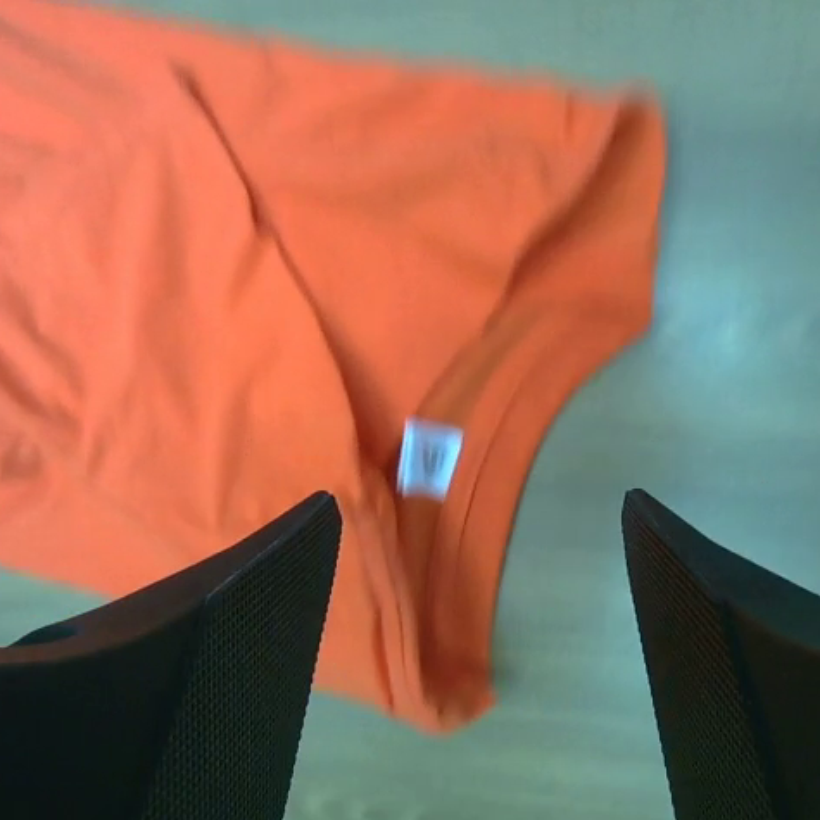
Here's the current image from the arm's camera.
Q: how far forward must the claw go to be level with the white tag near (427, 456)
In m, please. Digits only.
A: 0.080
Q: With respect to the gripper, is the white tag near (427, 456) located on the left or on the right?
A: left
